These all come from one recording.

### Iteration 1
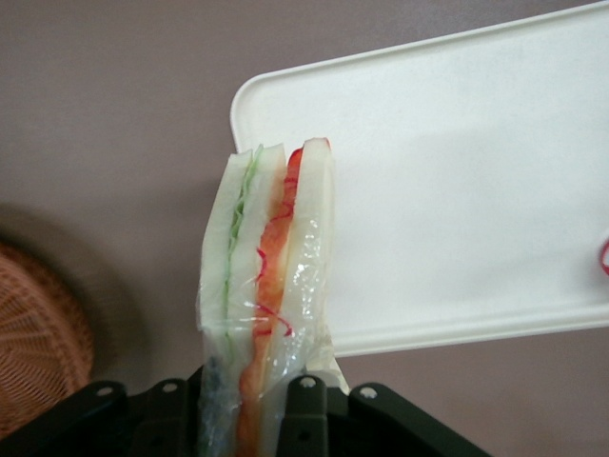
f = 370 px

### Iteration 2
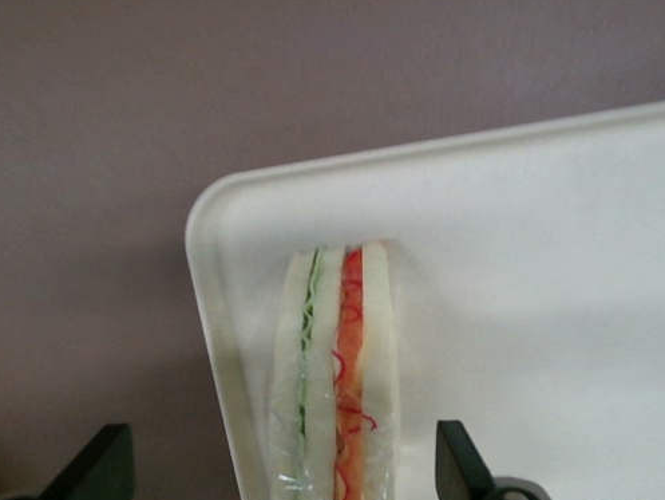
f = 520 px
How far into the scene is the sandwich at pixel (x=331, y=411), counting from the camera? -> 7.4 inches
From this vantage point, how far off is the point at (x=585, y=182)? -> 9.0 inches
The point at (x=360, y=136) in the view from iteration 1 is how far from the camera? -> 12.1 inches
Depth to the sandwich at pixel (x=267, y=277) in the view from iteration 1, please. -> 5.2 inches
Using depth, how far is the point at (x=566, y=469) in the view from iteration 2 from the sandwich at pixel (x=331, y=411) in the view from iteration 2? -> 5.6 inches
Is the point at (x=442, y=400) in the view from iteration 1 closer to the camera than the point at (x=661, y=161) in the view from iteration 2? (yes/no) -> No
